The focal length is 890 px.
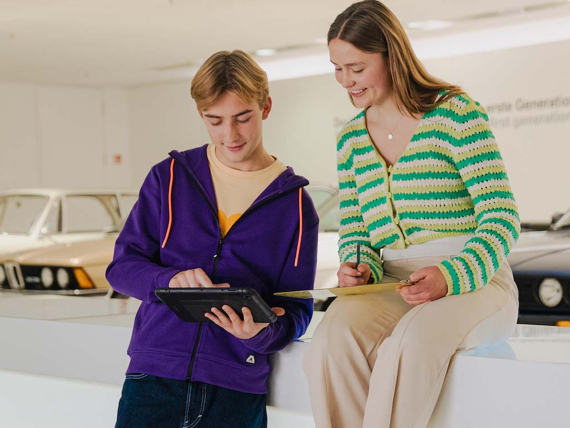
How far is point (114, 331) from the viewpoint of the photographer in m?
2.71

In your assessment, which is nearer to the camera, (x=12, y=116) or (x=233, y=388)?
(x=233, y=388)

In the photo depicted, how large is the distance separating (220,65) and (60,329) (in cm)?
121

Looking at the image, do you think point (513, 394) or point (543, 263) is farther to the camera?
point (543, 263)

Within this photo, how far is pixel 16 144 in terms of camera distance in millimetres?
15899

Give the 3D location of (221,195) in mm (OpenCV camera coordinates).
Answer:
(-154, -45, 2207)

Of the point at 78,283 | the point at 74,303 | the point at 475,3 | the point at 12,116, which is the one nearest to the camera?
the point at 74,303

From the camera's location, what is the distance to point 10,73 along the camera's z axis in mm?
14859

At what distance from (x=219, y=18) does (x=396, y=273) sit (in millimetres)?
8381

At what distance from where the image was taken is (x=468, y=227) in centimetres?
200

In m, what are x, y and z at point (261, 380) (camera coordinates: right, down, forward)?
(-0.06, 0.41, 2.23)

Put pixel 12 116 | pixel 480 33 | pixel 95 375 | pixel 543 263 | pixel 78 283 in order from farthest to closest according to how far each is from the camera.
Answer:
pixel 12 116
pixel 480 33
pixel 78 283
pixel 543 263
pixel 95 375

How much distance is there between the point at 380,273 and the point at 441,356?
33cm

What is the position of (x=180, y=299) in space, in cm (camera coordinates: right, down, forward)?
(-23, 19, 196)

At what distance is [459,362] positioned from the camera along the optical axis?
76.9 inches

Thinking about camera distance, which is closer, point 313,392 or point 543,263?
point 313,392

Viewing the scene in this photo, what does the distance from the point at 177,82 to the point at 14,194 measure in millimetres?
7399

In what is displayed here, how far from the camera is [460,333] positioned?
187 centimetres

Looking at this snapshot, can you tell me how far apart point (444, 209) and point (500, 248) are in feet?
0.56

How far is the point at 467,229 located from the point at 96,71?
13.5 meters

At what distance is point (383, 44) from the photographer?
2009mm

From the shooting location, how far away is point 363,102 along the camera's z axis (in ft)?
6.85

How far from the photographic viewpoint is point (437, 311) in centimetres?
185
